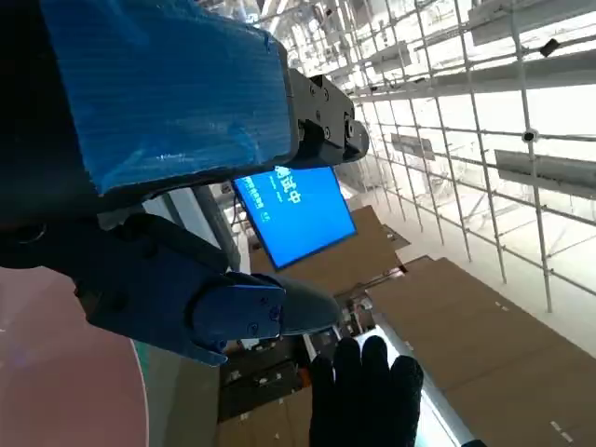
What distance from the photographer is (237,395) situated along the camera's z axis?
2.788m

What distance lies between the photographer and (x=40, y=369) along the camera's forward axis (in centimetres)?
27.7

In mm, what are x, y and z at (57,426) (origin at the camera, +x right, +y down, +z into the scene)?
(-177, 148, 267)

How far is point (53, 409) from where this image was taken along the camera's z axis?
27.2cm

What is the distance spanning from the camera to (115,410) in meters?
0.278

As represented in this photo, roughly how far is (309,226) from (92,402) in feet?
3.533

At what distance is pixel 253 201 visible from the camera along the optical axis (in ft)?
4.160

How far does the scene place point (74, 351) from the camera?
29.0cm

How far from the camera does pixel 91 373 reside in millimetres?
288

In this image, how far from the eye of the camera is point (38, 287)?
269 millimetres

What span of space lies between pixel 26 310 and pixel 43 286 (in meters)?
0.023

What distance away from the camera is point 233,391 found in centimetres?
283.8

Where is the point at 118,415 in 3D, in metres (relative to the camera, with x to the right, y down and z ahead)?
(-0.135, 0.145, 0.275)

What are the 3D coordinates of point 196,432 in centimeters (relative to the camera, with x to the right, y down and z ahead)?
(-59.8, 122.6, 214.7)
